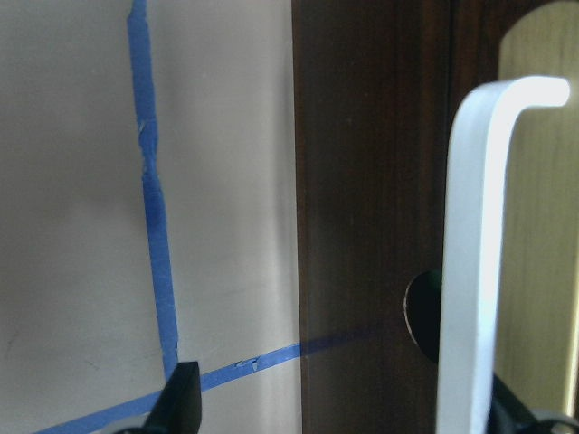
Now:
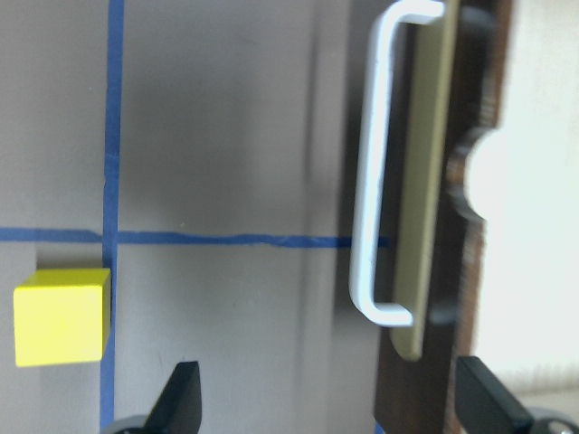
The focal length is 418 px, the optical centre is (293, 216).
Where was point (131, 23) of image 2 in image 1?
out of view
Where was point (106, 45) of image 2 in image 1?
out of view
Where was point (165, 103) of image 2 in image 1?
out of view
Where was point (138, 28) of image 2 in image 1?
out of view
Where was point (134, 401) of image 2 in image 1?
out of view
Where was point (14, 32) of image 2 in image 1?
out of view
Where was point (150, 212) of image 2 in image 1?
out of view
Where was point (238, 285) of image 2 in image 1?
out of view
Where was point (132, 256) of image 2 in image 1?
out of view
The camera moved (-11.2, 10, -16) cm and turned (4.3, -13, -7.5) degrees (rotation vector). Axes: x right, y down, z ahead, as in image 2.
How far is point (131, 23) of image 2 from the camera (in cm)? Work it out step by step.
Match in image 1: out of view, so can't triangulate
Estimated depth ≈ 31.5 cm
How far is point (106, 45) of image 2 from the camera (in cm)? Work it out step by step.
Match in image 1: out of view, so can't triangulate
Estimated depth ≈ 31.2 cm
